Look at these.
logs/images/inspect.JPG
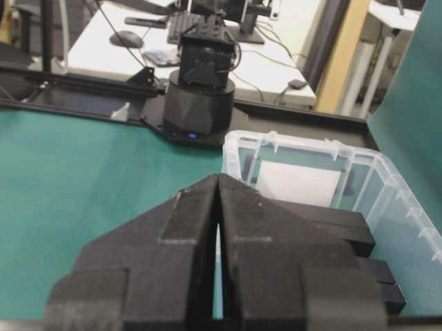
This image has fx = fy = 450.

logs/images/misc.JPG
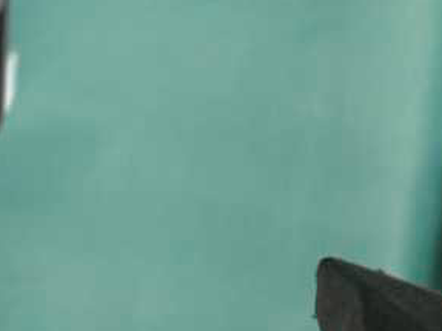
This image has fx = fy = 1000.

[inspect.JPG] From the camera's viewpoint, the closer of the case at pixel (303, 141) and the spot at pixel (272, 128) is the case at pixel (303, 141).
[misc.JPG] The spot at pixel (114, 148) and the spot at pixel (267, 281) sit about 9.2 centimetres from each other.
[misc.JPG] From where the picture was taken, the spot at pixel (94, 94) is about 43.7 centimetres away.
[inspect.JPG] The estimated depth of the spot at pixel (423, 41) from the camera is 76.7 centimetres.
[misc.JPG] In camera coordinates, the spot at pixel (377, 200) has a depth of 44.8 centimetres.
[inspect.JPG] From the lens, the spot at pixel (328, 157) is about 50.3 centimetres away.
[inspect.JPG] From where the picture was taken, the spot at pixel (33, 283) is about 45.9 centimetres away.
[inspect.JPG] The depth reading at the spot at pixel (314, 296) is 7.8 centimetres.
